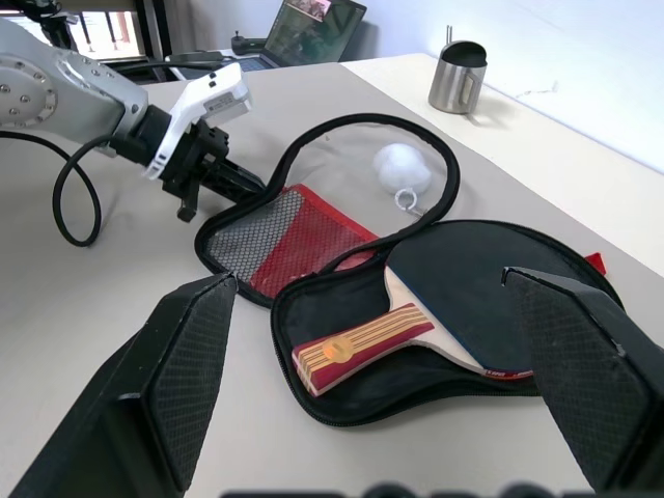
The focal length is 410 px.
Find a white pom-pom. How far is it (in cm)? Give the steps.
Position in the image: (399, 165)
Opposite edges: (375, 168), (427, 168)
Apparent span = 427 - 375 = 52 px
True span ≈ 5.6 cm
Distance = focal length * true span / apparent span = 410 * 5.6 / 52 = 44.2 cm
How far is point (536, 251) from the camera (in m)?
0.367
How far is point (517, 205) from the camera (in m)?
0.449
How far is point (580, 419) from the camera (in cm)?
7.4
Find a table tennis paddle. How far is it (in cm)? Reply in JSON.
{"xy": [328, 360], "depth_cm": 25.2}
